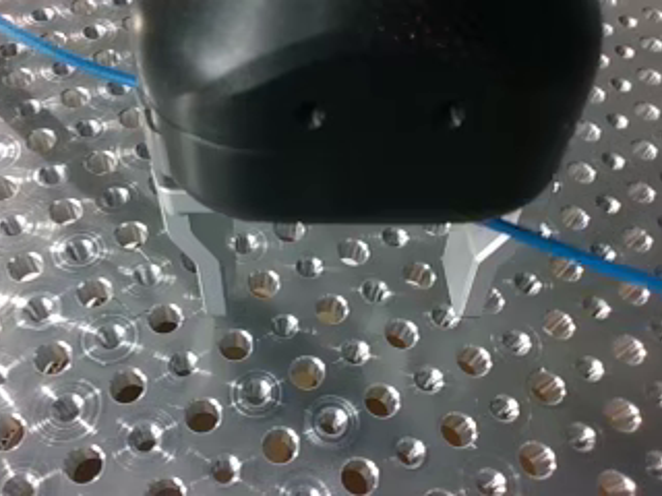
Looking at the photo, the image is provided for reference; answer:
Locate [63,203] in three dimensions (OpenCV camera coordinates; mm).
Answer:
(-77, -13, 178)

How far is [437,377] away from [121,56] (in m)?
0.15

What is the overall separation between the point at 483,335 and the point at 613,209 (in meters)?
0.07

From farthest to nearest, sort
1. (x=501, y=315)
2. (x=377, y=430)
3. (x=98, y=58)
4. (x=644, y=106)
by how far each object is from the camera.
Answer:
(x=644, y=106), (x=98, y=58), (x=501, y=315), (x=377, y=430)

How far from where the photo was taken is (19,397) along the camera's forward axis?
5.76 inches

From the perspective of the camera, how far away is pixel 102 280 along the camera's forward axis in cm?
16.6

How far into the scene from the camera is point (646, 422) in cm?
16.7

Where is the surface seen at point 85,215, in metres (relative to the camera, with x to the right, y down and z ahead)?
(-0.070, -0.009, 0.176)

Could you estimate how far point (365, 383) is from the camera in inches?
6.35

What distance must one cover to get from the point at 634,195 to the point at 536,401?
8.8cm

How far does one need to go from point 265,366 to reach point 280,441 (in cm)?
1.9

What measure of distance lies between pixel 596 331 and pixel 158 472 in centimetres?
12.3

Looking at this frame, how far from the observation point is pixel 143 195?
0.18 metres

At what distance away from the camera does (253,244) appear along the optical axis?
0.590 ft

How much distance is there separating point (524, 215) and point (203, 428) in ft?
0.38

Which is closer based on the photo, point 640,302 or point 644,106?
point 640,302

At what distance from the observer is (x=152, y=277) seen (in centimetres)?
16.9

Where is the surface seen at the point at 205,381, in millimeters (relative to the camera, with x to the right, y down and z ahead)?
(-31, 33, 155)

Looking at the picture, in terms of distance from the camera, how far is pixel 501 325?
6.95 inches

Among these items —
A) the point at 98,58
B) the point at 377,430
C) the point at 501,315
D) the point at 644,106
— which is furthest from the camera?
the point at 644,106

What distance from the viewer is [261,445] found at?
149 millimetres

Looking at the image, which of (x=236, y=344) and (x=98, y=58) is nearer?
(x=236, y=344)
